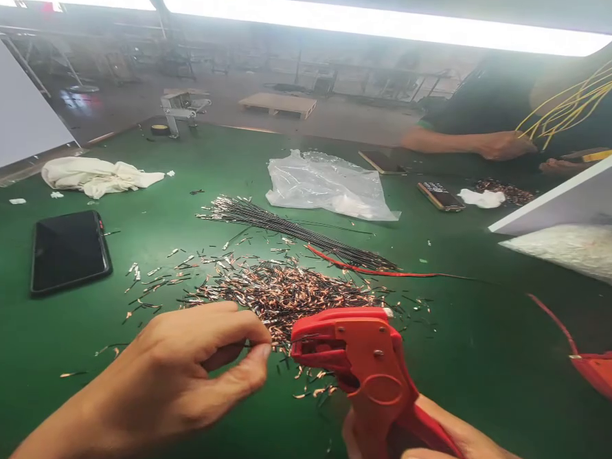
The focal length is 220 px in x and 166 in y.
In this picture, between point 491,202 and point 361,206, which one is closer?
point 361,206

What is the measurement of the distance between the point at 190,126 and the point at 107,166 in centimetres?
44.1

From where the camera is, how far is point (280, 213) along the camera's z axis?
0.411m

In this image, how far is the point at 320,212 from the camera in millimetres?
434

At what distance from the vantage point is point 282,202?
0.414 m

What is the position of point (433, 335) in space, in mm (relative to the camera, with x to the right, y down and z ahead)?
(150, 168, 288)

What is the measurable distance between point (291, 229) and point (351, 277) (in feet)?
0.457

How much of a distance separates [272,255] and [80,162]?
40.4cm

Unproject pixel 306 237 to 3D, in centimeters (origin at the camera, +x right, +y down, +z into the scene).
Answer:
(-0.1, 1.8, 37.3)

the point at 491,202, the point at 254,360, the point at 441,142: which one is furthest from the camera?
the point at 441,142

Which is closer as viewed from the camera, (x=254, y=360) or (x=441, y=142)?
(x=254, y=360)

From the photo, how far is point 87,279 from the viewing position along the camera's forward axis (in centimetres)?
24.2

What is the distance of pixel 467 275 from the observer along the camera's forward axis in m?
0.378

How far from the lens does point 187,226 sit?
34.2 centimetres

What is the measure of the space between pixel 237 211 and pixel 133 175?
0.242m

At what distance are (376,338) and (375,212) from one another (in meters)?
0.321

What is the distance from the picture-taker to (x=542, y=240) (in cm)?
42.3

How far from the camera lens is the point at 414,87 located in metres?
5.440

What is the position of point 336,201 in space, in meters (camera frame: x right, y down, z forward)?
(0.059, -0.078, 0.457)

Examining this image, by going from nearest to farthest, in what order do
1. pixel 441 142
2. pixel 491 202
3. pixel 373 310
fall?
pixel 373 310
pixel 491 202
pixel 441 142

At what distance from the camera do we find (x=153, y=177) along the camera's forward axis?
0.415 meters

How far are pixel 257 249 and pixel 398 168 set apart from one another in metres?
0.535

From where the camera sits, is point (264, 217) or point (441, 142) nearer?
point (264, 217)
